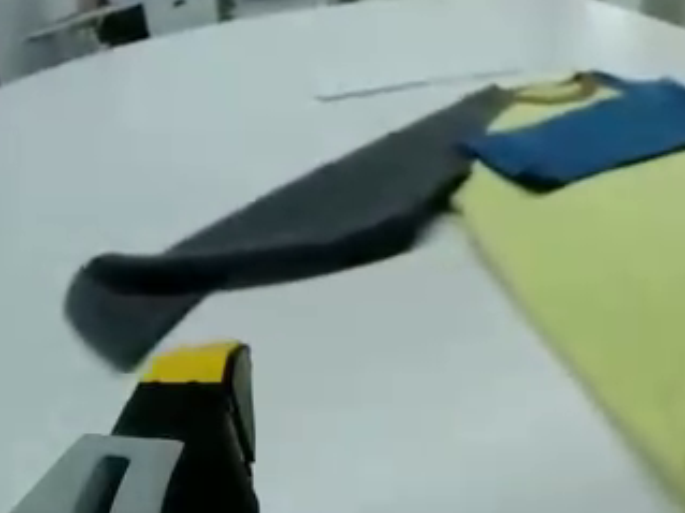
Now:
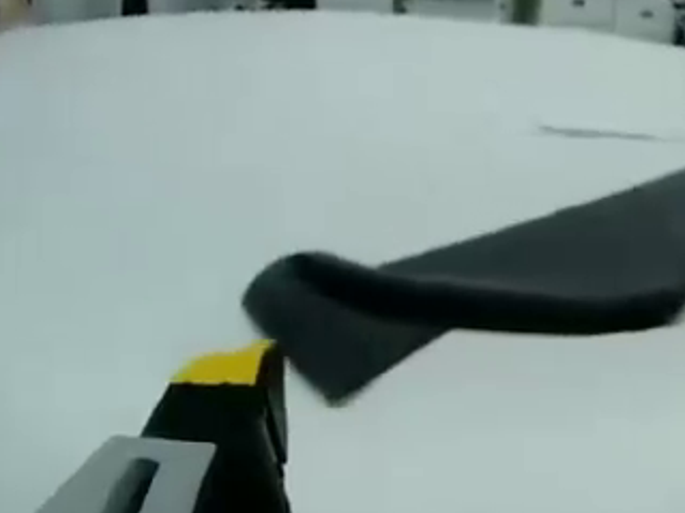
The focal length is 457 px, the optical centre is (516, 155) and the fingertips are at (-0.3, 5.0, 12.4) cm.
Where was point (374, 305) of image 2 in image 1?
[150, 287]
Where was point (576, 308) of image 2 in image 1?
[305, 251]
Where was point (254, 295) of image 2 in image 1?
[69, 302]
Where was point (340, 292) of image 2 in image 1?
[124, 283]
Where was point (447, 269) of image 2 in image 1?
[208, 242]
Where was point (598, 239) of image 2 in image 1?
[340, 186]
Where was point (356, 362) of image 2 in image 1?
[139, 337]
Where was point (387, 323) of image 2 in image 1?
[162, 299]
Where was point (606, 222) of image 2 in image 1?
[354, 168]
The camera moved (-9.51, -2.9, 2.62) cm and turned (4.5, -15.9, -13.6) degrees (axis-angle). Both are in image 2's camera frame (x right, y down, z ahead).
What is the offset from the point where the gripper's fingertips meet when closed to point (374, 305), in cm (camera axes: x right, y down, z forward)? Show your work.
In image 1: (150, 287)
Lens distortion: too large to triangulate
Depth ≈ 21.9 cm
Right of the camera ≈ -7.3 cm
Down from the camera ≈ 7.7 cm
From the fingertips = (right, down, depth) − fingertips = (-7.3, 7.7, 21.9) − (-0.3, 5.0, 12.4) = (-7.0, 2.7, 9.5) cm
Would the fingertips close on that exact spot? no
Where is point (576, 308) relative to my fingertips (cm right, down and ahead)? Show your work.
In image 1: (305, 251)
Lens distortion: too large to triangulate
Depth ≈ 23.8 cm
Right of the camera ≈ 3.3 cm
Down from the camera ≈ 8.3 cm
From the fingertips = (right, down, depth) − fingertips = (3.3, 8.3, 23.8) − (-0.3, 5.0, 12.4) = (3.6, 3.3, 11.4) cm
Would the fingertips close on that exact spot? no
